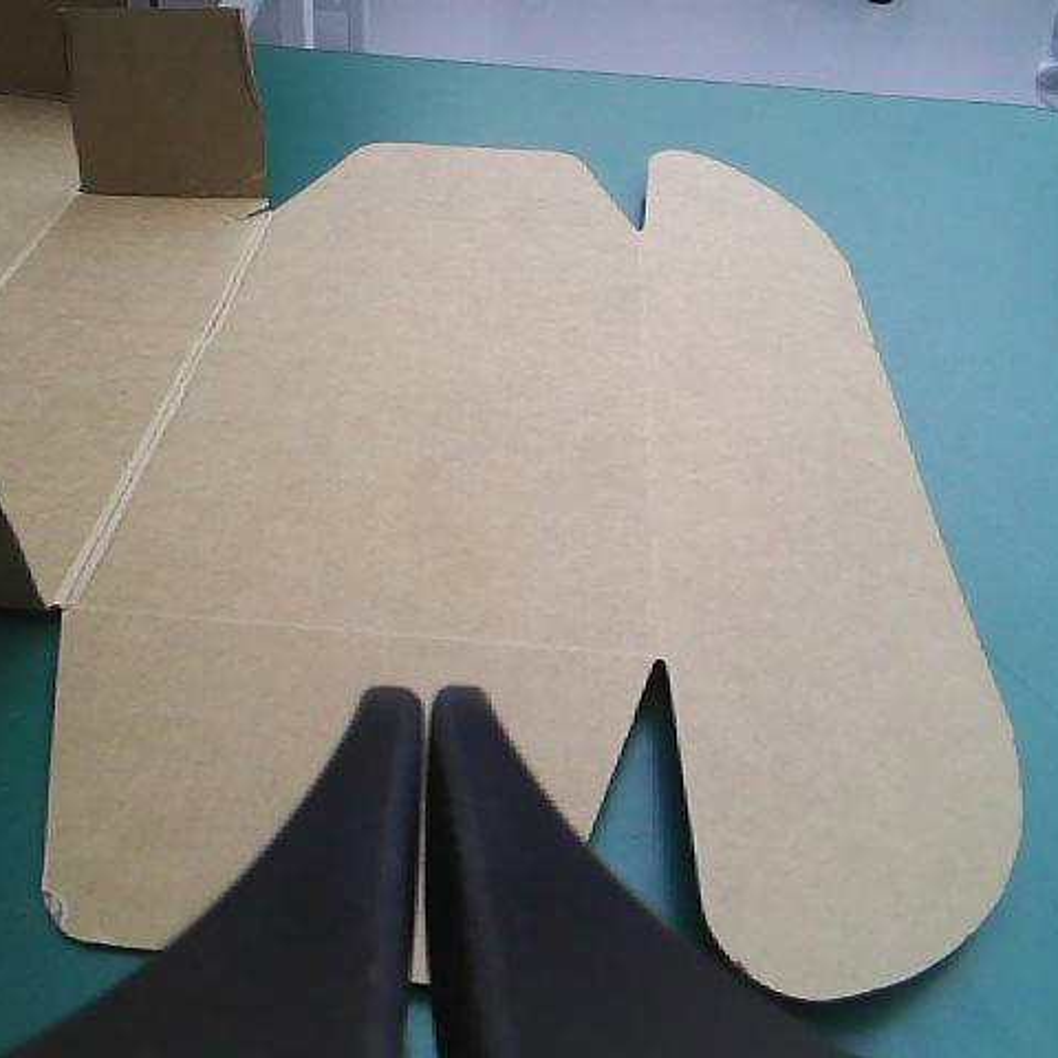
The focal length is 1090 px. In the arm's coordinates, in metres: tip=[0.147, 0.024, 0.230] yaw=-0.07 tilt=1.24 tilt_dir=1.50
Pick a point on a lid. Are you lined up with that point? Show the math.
Lid: pixel (481, 419)
Going straight down, the gripper lands: below the image
Offset right in the image ≈ 0.026 m
Offset up in the image ≈ 0.264 m
Image right, in the arm's axes = (cos(yaw), sin(yaw)) = (cos(-0.07), sin(-0.07)) = (0.998, -0.070)
Image up, in the arm's axes = (-sin(yaw), cos(yaw)) = (0.070, 0.998)
Move = offset right × image right + offset up × image up = 0.026 × (0.998, -0.070) + 0.264 × (0.070, 0.998) = (0.044, 0.262) m
New position = tip + move = (0.147, 0.024) + (0.044, 0.262) = (0.191, 0.286) m
Length of the move = √(0.044² + 0.262²) = 0.266 m
Lined up (within 0.02 m)? 0.266 ≥ 0.02, so no
